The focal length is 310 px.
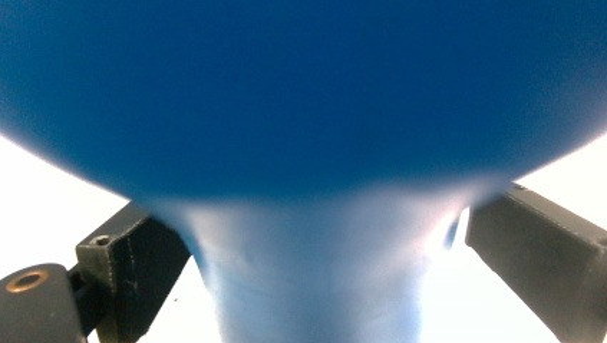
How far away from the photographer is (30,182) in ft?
0.720

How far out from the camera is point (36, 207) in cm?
20.2

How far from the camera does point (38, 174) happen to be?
0.741 feet

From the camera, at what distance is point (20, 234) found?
0.613 ft

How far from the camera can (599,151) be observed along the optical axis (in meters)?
0.208
